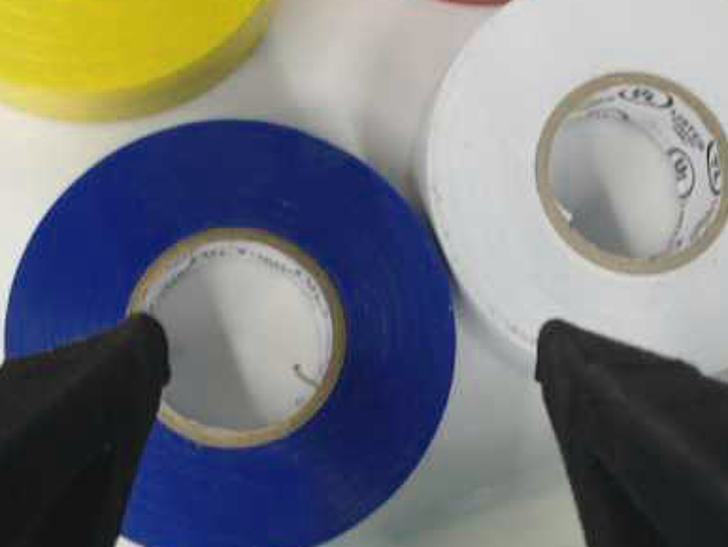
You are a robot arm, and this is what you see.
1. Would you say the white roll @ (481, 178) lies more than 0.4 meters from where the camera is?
Nope.
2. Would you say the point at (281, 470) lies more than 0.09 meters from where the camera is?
Yep.
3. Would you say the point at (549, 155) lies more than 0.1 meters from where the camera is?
Yep.
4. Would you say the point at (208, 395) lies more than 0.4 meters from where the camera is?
Nope.
